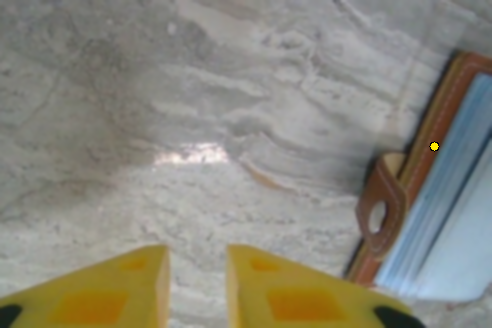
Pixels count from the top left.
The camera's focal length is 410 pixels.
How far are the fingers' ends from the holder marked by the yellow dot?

4.2 inches

